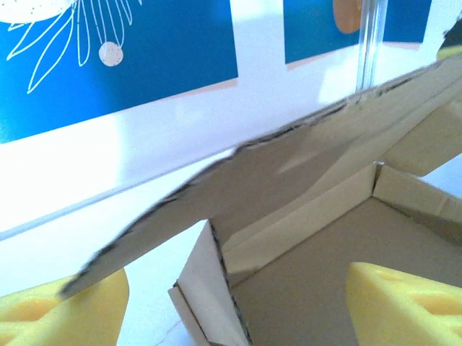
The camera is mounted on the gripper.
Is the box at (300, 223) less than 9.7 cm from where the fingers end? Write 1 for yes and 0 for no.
0
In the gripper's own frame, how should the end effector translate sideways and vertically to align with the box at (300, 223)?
right 7.3 cm, down 11.4 cm
